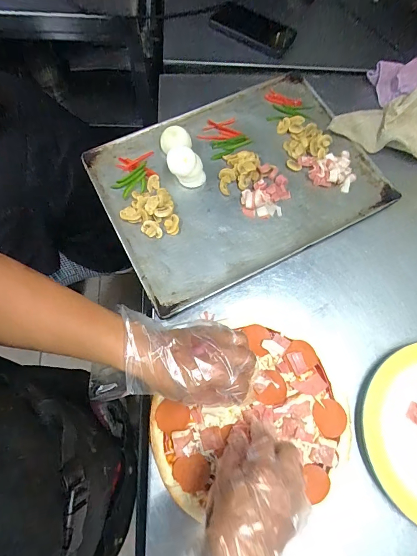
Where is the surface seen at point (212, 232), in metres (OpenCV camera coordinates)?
(0.007, -0.075, 0.548)

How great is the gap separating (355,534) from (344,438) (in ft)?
0.375

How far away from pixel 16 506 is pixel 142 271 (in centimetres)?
33.1

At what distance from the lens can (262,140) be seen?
61.5 centimetres

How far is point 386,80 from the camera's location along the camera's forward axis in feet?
2.215

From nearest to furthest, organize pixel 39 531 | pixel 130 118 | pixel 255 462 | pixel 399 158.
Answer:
pixel 39 531 → pixel 255 462 → pixel 399 158 → pixel 130 118

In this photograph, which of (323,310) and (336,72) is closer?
(323,310)

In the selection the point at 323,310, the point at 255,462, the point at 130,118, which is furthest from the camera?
the point at 130,118

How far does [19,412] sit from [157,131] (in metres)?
0.508

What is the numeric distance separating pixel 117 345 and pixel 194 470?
0.654ft

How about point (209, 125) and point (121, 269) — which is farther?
point (121, 269)

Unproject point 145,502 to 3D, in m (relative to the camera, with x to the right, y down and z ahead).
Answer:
(-0.084, 0.298, 0.441)

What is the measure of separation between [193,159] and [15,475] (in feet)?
1.548

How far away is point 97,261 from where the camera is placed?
3.541 feet

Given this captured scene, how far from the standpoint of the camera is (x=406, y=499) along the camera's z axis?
428mm

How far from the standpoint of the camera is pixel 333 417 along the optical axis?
0.438m

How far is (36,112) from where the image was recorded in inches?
39.61

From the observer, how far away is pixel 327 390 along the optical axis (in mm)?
452

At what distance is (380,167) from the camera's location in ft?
1.980

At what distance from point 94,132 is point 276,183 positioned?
759mm

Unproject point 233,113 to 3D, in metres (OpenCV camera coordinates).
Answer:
(0.049, -0.317, 0.640)

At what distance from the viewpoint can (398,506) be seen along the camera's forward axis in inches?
16.74

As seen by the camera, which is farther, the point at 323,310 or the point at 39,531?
the point at 323,310
